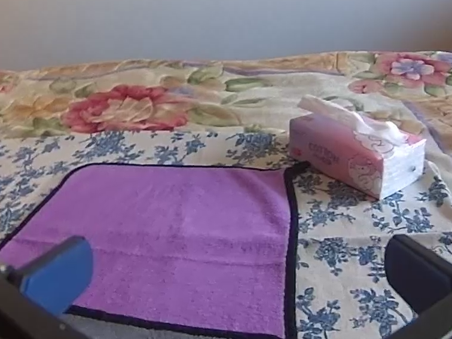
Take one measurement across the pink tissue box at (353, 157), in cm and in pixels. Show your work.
Physical size ≈ 17.8 cm
Opposite edges: (290, 144), (422, 173)
Size in pixels = √((422 - 290)² + (173 - 144)²) = 135 px
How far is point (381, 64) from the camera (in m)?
1.03
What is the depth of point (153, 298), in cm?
34.7
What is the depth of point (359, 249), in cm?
40.7
